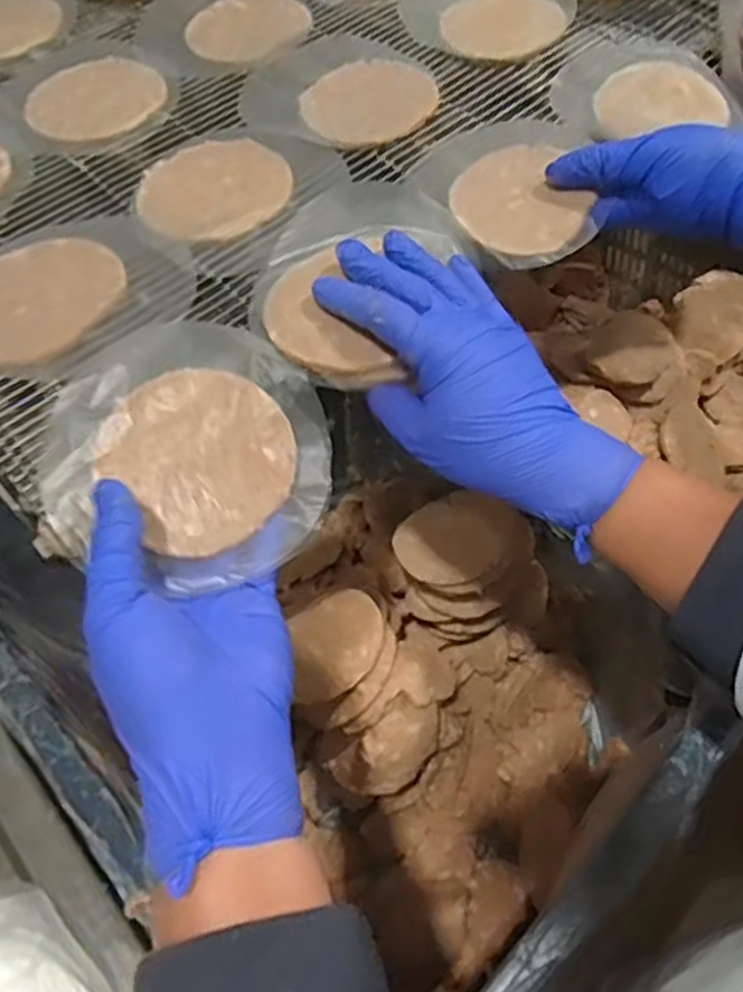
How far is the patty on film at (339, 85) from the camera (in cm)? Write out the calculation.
Opposite edges: (251, 73), (433, 116)
Actual size ≈ 12.1 cm
Size in the image = √((433 - 251)² + (116 - 73)²) = 187 px
Focal length ≈ 780 px
Depth = focal length · actual size / size in the image = 780 · 12.1 / 187 = 50.5 cm
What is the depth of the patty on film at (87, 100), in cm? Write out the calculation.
Opposite edges: (25, 122), (165, 79)
Actual size ≈ 9.5 cm
Size in the image = √((165 - 25)² + (122 - 79)²) = 146 px
Depth = focal length · actual size / size in the image = 780 · 9.5 / 146 = 50.8 cm
